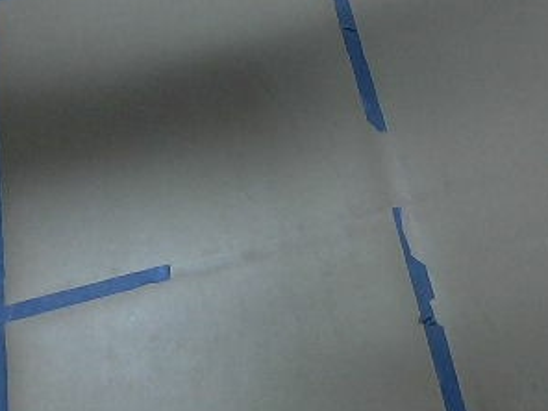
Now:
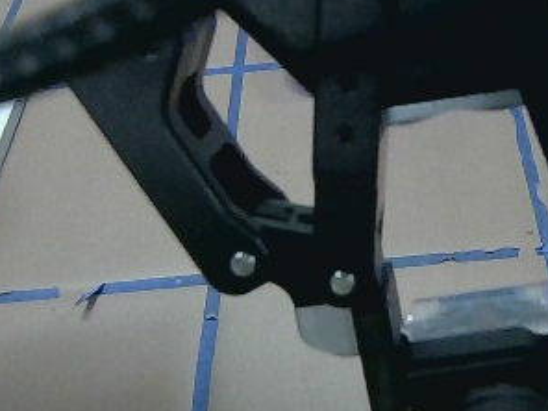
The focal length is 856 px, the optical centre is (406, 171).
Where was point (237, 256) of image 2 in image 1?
moved
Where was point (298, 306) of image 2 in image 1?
moved
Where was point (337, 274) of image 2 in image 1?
moved
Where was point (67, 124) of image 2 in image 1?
out of view
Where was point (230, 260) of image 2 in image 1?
moved
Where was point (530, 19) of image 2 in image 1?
out of view
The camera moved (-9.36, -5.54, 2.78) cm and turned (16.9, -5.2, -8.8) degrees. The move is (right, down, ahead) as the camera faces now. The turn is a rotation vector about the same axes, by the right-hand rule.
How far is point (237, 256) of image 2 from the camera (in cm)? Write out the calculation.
Match in image 1: it moved, so can't triangulate
Estimated depth ≈ 16.4 cm
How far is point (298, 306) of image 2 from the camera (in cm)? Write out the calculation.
Match in image 1: it moved, so can't triangulate
Estimated depth ≈ 16.8 cm
